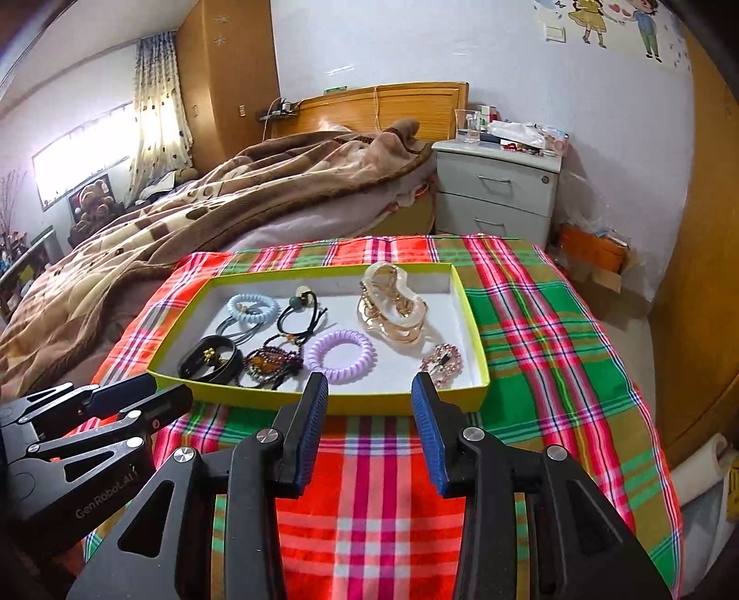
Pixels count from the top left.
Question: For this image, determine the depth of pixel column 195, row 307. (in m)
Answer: 0.27

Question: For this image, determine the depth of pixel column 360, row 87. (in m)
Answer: 1.25

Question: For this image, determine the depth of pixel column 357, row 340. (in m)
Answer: 0.24

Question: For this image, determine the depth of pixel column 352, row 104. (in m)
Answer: 1.25

